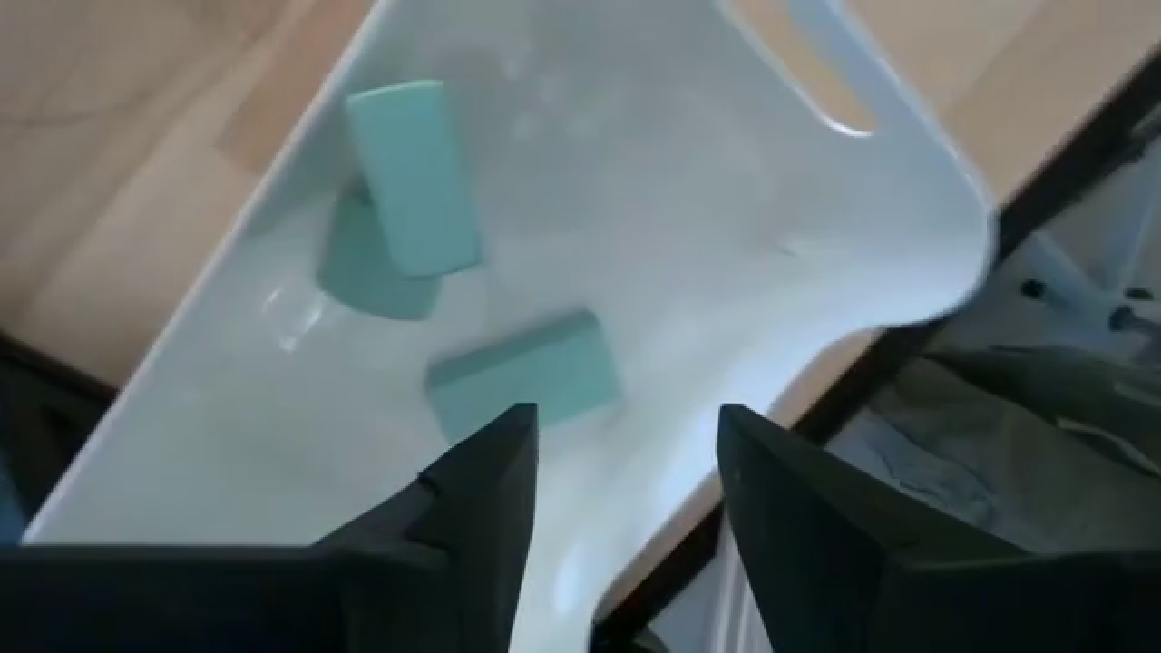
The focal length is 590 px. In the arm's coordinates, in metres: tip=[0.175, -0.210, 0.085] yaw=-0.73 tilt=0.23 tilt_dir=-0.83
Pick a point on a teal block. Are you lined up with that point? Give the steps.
Teal block: at (546, 369)
Going straight down, the gripper lands at: (548, 284)
Offset right in the image ≈ -0.002 m
Offset up in the image ≈ -0.029 m
Image right, in the arm's axes = (cos(yaw), sin(yaw)) = (cos(-0.73), sin(-0.73)) = (0.745, -0.667)
Image up, in the arm's axes = (-sin(yaw), cos(yaw)) = (0.667, 0.745)
Move = offset right × image right + offset up × image up = -0.002 × (0.745, -0.667) + (-0.029) × (0.667, 0.745) = (-0.021, -0.020) m
New position = tip + move = (0.175, -0.210) + (-0.021, -0.020) = (0.154, -0.230) m
Length of the move = √((-0.021)² + (-0.020)²) = 0.029 m
Lined up (within 0.02 m)? 0.029 ≥ 0.02, so no
